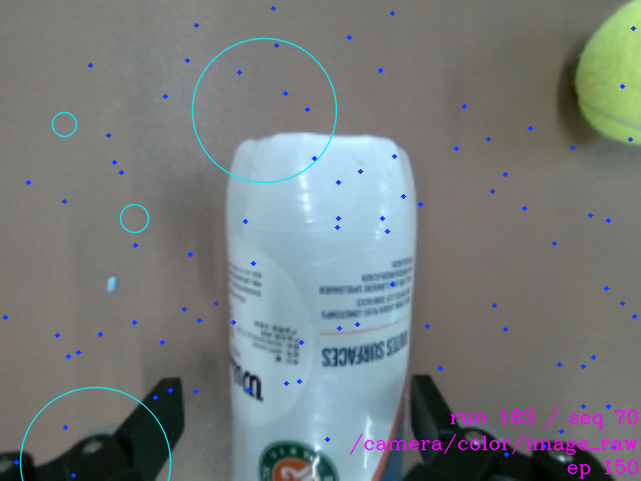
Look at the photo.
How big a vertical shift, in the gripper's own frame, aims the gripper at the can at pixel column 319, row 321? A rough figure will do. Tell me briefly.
Offset is 4 centimeters up.

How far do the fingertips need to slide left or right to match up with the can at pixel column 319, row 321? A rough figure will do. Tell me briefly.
Looks like 1 centimeter right.

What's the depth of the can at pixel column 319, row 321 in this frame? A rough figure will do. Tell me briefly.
Roughly 13 centimeters from the viewpoint.

